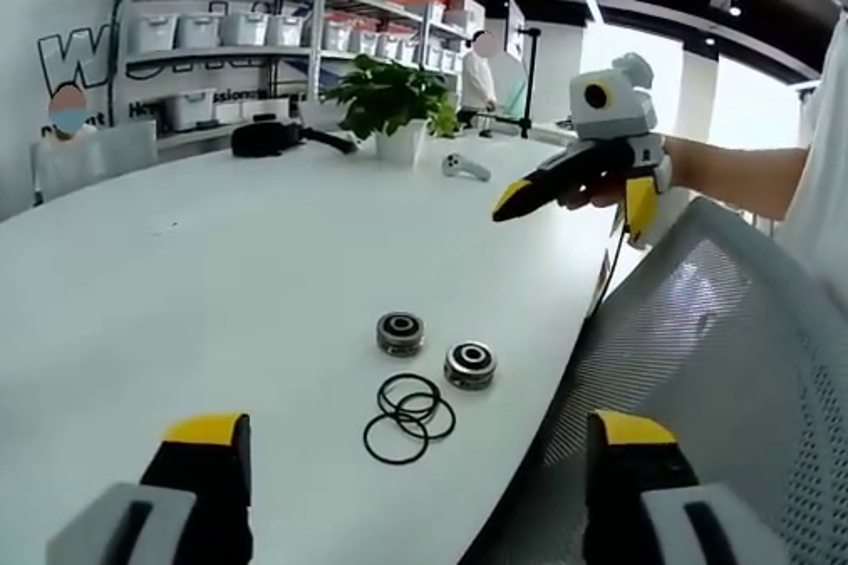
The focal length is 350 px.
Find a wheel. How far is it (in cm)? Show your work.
Location: (401, 332)
Edges: (376, 334), (423, 334)
Size in the image = 423 - 376 = 47 px
Physical size ≈ 4.0 cm
Depth = focal length · physical size / size in the image = 350 · 4.0 / 47 = 29.8 cm
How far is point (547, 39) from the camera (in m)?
4.80
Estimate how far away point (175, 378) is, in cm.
22.4
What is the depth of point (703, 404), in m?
0.17
